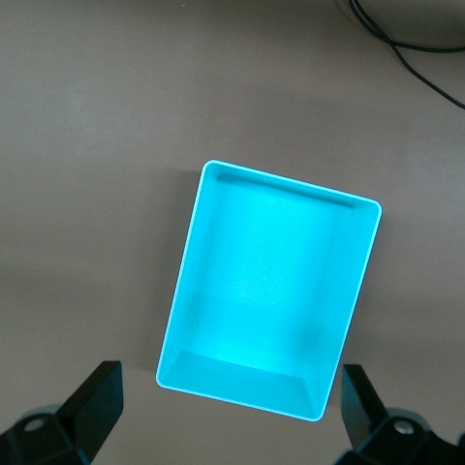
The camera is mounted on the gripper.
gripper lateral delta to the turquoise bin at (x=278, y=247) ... right by 44 mm
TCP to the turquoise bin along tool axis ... 435 mm
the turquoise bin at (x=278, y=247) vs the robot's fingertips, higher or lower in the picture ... higher
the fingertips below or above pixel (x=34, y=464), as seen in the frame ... above
